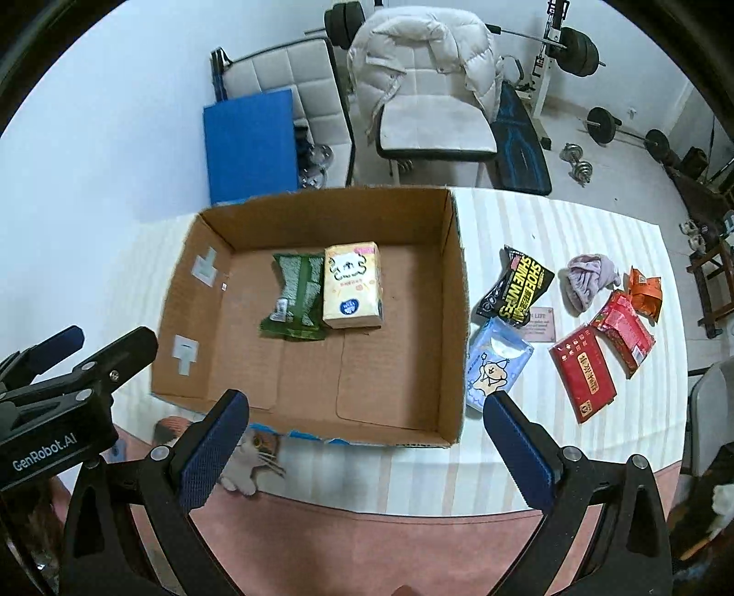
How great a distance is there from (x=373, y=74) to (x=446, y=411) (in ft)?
3.79

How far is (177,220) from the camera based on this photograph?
469 millimetres

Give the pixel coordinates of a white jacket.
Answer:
(475, 58)

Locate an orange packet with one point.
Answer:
(645, 291)

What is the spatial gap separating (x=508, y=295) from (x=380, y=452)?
0.24 m

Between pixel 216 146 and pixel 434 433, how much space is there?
90.7 cm

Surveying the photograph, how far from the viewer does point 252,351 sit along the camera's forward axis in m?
0.35

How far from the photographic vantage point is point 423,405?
0.986 ft

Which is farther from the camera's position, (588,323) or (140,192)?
(140,192)

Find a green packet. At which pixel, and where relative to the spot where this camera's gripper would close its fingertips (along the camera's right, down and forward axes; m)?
[296,298], offset (-0.081, -0.050, 0.190)

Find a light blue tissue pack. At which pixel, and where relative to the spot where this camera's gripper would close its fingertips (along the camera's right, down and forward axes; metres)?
(496, 362), offset (0.143, 0.022, 0.158)

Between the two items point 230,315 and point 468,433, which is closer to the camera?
point 468,433

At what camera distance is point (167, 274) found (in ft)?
1.41

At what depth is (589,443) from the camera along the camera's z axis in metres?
0.26

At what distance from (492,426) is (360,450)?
0.24 meters

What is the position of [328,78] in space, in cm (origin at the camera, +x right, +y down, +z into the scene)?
(-11.4, -69.8, 62.8)

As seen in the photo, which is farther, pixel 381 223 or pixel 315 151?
pixel 315 151

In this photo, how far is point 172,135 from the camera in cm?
51.6

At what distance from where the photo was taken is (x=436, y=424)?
29.0 centimetres

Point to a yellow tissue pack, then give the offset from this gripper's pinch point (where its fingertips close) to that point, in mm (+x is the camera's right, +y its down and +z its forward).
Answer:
(352, 284), offset (-16, -64, 178)

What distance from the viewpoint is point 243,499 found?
0.30m

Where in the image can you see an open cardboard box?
(452, 294)

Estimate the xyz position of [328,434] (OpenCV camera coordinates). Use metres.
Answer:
(-0.032, 0.107, 0.225)
